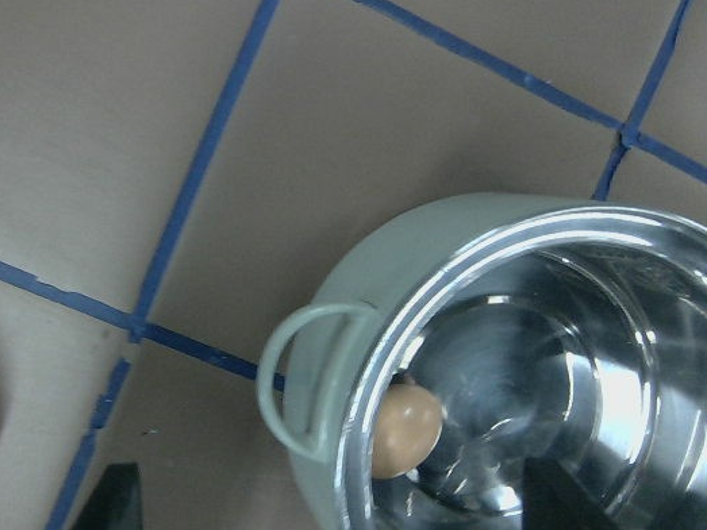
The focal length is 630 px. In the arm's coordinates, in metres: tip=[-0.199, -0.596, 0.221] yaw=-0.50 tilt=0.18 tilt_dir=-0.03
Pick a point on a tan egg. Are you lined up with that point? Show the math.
Tan egg: at (407, 429)
Where the gripper would land: (270, 379)
Offset right in the picture ≈ 0.077 m
Offset up in the picture ≈ -0.041 m
Picture right, in the arm's axes = (cos(yaw), sin(yaw)) = (cos(-0.50), sin(-0.50)) = (0.878, -0.479)
Picture up, in the arm's axes = (-sin(yaw), cos(yaw)) = (0.479, 0.878)
Move = offset right × picture right + offset up × picture up = 0.077 × (0.878, -0.479) + (-0.041) × (0.479, 0.878) = (0.048, -0.073) m
Goal = tip + move = (-0.199, -0.596) + (0.048, -0.073) = (-0.151, -0.669) m
Distance to move = √(0.048² + (-0.073)²) = 0.087 m
Lined up (within 0.02 m)? 0.087 ≥ 0.02, so no
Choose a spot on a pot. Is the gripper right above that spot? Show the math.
Pot: at (549, 317)
Where the gripper would land: (270, 379)
Offset right in the picture ≈ 0.176 m
Offset up in the picture ≈ 0.009 m
Picture right, in the arm's axes = (cos(yaw), sin(yaw)) = (cos(-0.50), sin(-0.50)) = (0.878, -0.479)
Picture up, in the arm's axes = (-sin(yaw), cos(yaw)) = (0.479, 0.878)
Move = offset right × picture right + offset up × picture up = 0.176 × (0.878, -0.479) + 0.009 × (0.479, 0.878) = (0.159, -0.076) m
Goal = tip + move = (-0.199, -0.596) + (0.159, -0.076) = (-0.040, -0.672) m
Distance to move = √(0.159² + (-0.076)²) = 0.176 m
Lined up (within 0.02 m)? 0.176 ≥ 0.02, so no
